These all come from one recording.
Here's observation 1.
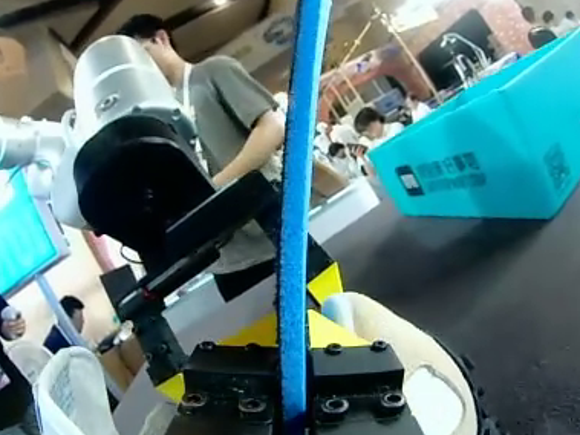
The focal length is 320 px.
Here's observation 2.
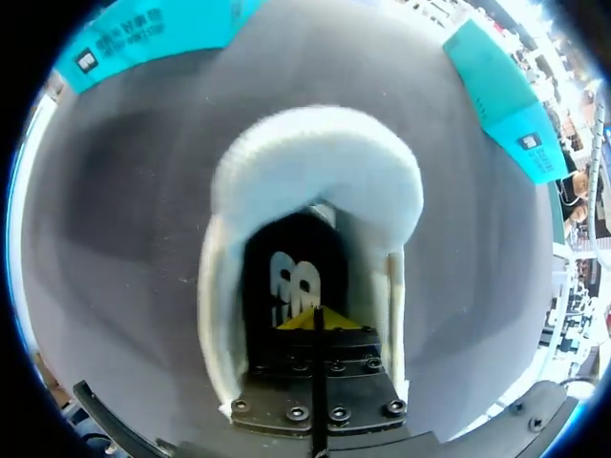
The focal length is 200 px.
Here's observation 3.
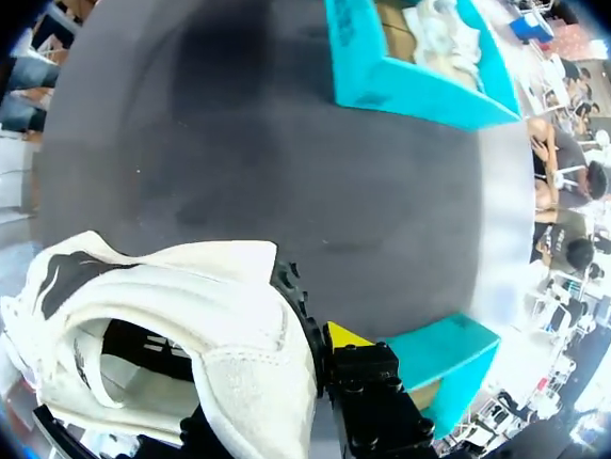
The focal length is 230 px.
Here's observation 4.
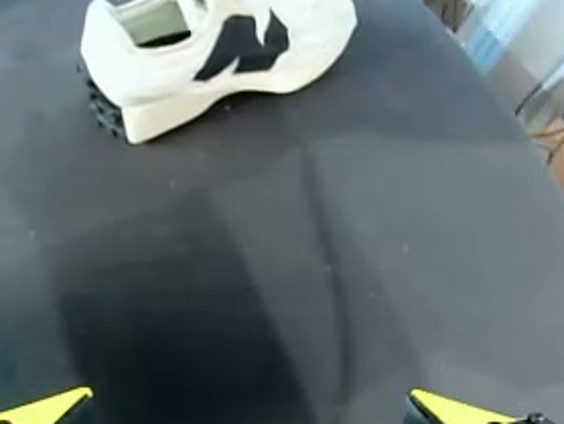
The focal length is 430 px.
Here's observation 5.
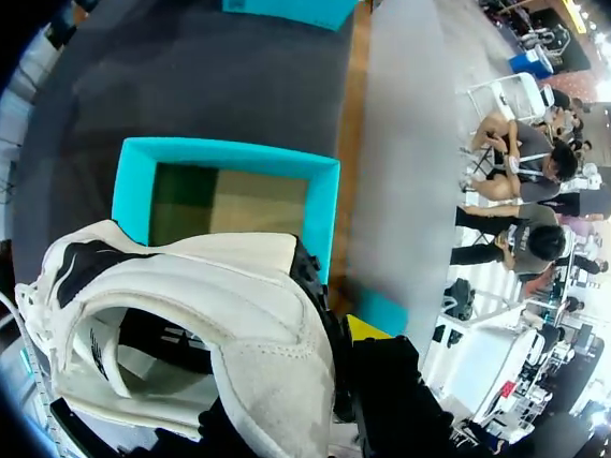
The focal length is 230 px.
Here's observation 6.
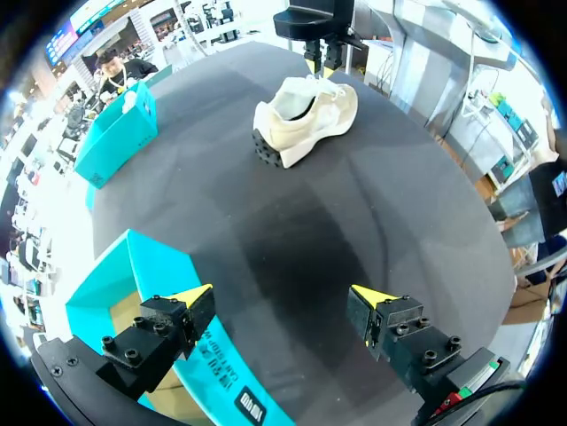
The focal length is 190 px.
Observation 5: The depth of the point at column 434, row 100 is 65.2cm.
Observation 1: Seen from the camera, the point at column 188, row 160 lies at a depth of 17.1cm.
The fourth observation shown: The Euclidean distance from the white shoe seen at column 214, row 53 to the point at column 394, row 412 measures 32.3cm.
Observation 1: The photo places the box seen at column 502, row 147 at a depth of 26.7cm.
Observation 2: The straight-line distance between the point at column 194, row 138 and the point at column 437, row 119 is 28.0cm.
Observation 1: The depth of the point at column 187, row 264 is 19.4cm.
